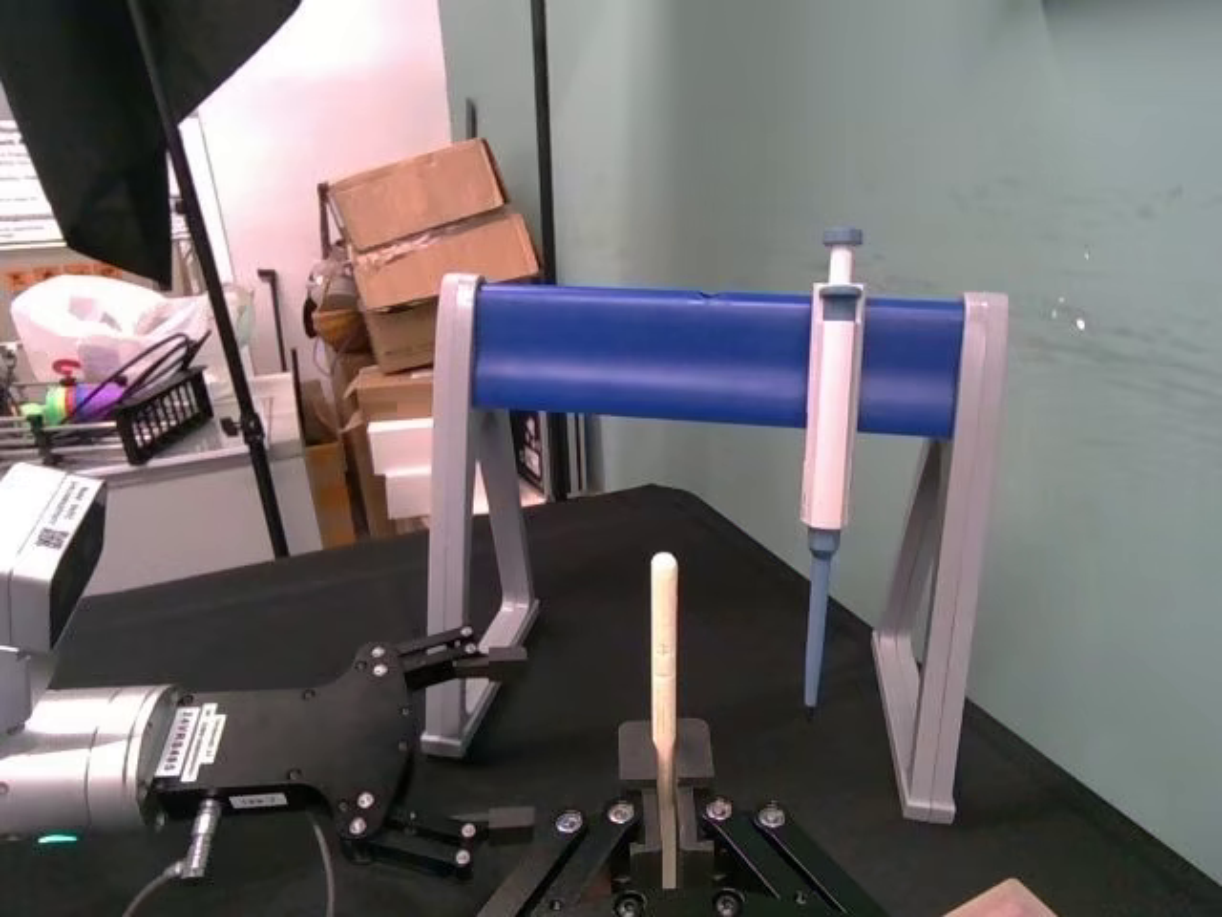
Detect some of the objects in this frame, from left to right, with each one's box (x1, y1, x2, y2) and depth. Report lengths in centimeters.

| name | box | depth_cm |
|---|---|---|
| white plastic bag | [11, 275, 210, 382] | 116.4 |
| black wire basket | [113, 367, 214, 464] | 112.2 |
| cardboard box | [306, 441, 355, 548] | 205.7 |
| cardboard box | [328, 139, 506, 250] | 163.9 |
| cardboard box | [346, 367, 433, 422] | 167.5 |
| cardboard box | [353, 210, 538, 317] | 166.5 |
| cardboard box | [363, 300, 437, 373] | 171.1 |
| blue and gray rack | [422, 231, 1008, 823] | 35.8 |

